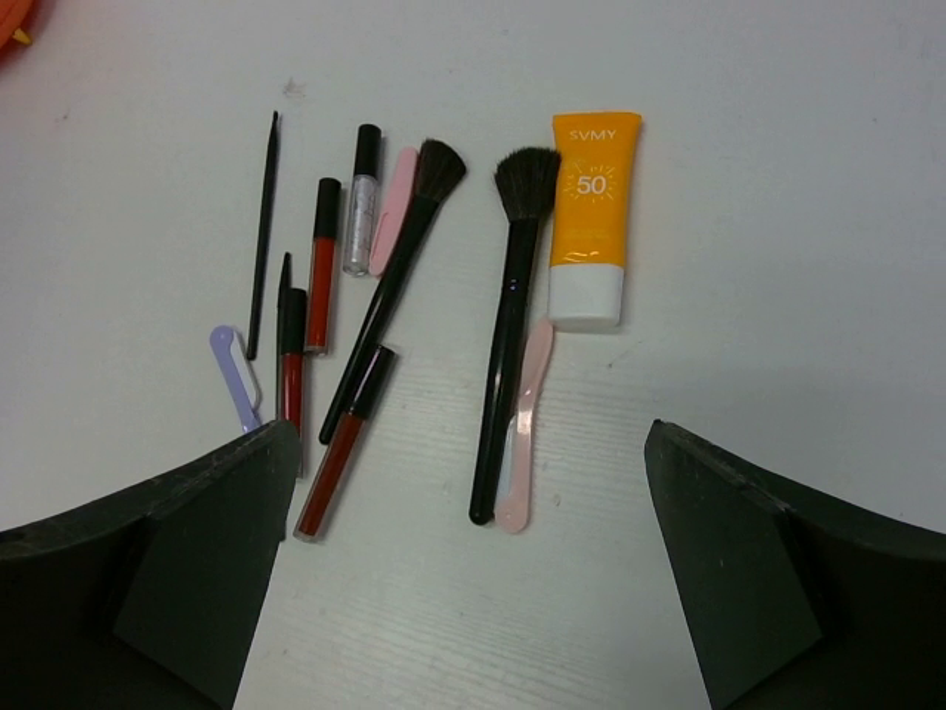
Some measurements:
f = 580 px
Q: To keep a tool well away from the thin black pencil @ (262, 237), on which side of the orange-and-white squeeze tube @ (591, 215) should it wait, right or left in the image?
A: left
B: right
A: B
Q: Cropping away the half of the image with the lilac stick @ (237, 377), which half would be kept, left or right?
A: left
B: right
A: B
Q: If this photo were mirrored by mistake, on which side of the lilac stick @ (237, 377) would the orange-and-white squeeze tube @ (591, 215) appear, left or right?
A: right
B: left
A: B
